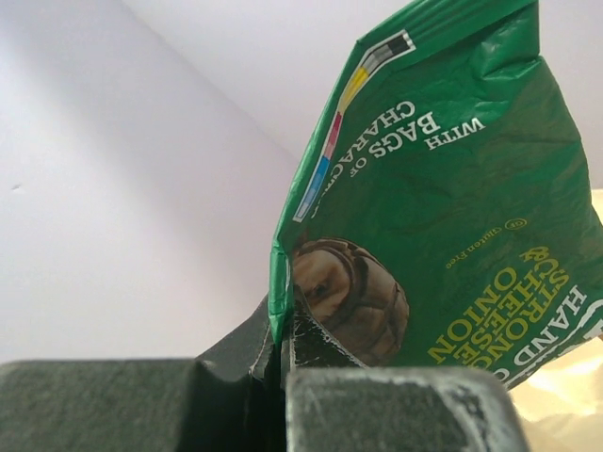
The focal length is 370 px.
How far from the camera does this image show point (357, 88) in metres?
0.113

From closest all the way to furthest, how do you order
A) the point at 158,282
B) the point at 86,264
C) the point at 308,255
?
the point at 308,255
the point at 86,264
the point at 158,282

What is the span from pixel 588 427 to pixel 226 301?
369 mm

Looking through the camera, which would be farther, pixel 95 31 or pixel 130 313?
pixel 95 31

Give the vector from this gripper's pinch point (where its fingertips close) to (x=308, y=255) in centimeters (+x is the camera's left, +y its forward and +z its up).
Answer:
(-0.9, -2.0, 1.6)

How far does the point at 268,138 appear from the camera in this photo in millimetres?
598

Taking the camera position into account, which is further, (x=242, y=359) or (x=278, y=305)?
(x=278, y=305)

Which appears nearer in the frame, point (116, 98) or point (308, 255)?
point (308, 255)

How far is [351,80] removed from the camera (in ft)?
0.355

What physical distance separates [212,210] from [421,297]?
14.10 inches

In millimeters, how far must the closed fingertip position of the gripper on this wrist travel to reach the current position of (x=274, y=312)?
43

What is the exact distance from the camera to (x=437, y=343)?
16.5cm

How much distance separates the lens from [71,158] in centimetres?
37.9

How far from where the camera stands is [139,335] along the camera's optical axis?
0.366m

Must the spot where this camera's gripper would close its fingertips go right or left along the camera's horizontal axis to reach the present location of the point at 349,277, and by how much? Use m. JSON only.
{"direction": "right", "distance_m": 0.024}

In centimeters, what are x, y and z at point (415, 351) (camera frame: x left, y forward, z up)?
(-4.9, 16.2, -5.4)

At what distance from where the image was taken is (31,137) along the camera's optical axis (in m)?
0.363

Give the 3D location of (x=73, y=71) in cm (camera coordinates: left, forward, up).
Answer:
(26.5, 41.3, 18.0)

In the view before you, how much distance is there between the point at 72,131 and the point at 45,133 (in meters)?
0.024

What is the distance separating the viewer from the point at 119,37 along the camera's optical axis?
0.467 meters

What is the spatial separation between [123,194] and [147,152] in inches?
2.61

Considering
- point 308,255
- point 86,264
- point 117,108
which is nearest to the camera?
point 308,255

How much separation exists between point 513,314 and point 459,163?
0.261 ft

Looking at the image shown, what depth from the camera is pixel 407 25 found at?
4.24 inches

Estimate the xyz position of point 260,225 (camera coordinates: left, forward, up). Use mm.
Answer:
(65, 519, 5)

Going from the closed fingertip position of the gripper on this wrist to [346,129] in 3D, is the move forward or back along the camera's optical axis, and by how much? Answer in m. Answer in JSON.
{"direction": "back", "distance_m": 0.025}

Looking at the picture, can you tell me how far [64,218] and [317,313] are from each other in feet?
1.090
